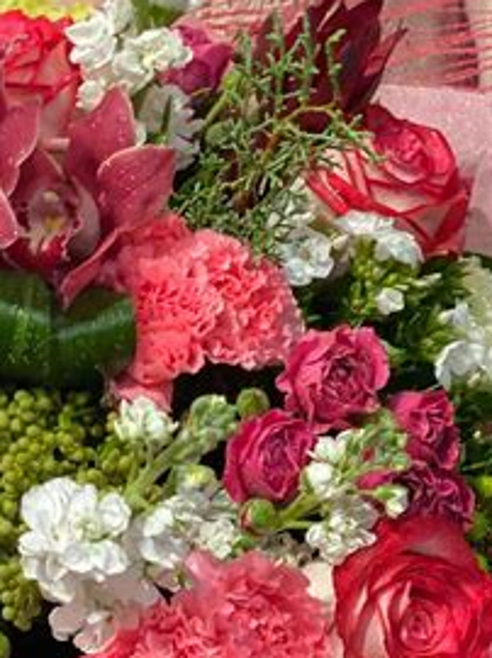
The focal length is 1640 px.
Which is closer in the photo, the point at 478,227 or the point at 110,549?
the point at 110,549

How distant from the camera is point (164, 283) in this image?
0.68m

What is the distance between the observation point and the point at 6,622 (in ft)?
2.37

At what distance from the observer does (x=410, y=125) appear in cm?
73

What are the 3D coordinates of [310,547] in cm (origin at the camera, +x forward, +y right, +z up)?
(69, 3, -9)

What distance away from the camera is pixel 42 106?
0.67 m

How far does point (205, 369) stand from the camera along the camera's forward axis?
72cm

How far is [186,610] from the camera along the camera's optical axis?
0.66 m

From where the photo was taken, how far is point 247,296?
0.67 metres

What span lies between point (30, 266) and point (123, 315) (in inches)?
1.7

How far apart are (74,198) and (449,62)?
0.30m

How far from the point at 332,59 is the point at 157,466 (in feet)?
0.65

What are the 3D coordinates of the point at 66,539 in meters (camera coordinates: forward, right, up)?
(0.62, -0.07, -0.08)

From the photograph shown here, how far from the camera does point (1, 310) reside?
2.16 feet

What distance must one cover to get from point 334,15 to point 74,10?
0.13 metres

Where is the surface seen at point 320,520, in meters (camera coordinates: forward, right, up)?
(0.67, 0.03, -0.08)

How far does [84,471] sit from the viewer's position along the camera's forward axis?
0.66 meters

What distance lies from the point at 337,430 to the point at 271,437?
35mm

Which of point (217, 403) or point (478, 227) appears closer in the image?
point (217, 403)

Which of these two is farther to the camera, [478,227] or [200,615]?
[478,227]
